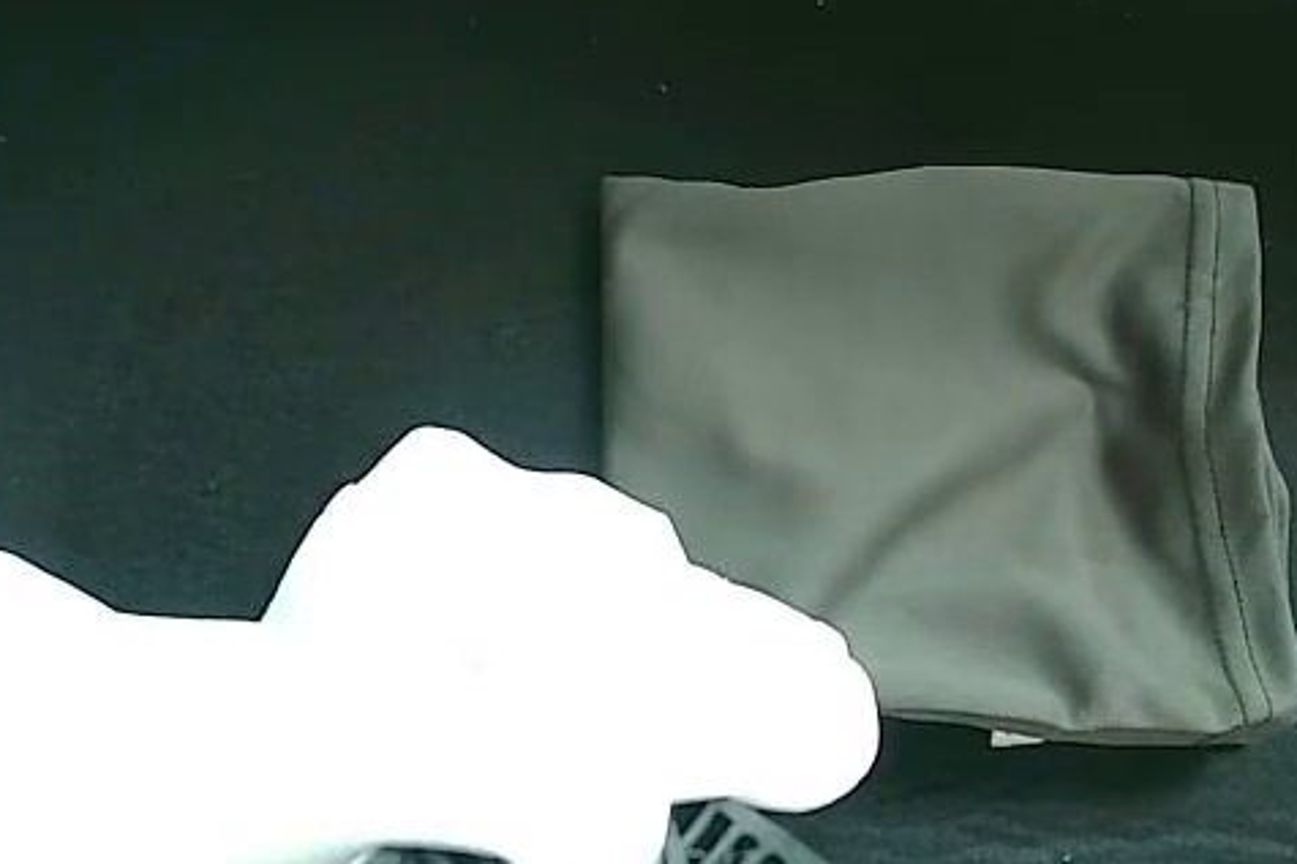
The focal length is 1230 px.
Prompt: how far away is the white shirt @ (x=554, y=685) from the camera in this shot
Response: 5 in, roughly.

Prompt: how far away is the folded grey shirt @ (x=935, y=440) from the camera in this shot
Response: 12 in, roughly.

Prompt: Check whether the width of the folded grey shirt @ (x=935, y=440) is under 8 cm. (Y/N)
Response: N.

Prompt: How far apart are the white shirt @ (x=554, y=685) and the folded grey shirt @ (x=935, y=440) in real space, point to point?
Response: Straight line: 8 in.

